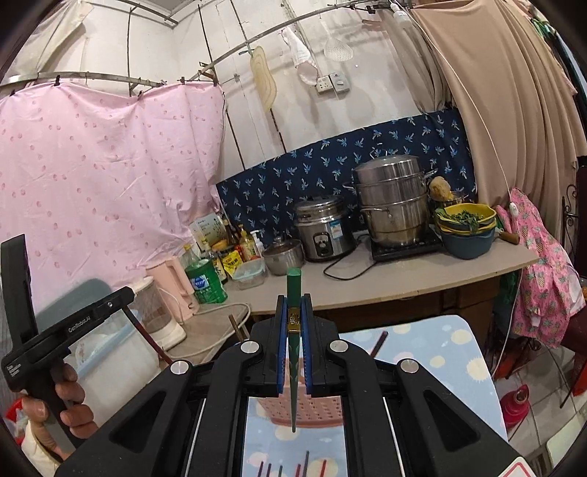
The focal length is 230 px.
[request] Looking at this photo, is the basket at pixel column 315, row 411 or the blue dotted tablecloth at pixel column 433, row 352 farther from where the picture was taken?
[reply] the blue dotted tablecloth
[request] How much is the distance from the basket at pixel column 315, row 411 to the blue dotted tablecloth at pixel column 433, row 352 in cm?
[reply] 28.8 centimetres
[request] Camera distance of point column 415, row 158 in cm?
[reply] 69.2 centimetres
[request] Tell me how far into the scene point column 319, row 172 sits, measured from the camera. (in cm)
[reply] 112.2 centimetres
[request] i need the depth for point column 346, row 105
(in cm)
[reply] 105.4 centimetres
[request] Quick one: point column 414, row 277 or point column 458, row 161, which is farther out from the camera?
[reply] point column 458, row 161
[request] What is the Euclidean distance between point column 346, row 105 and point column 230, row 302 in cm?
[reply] 115.1 centimetres
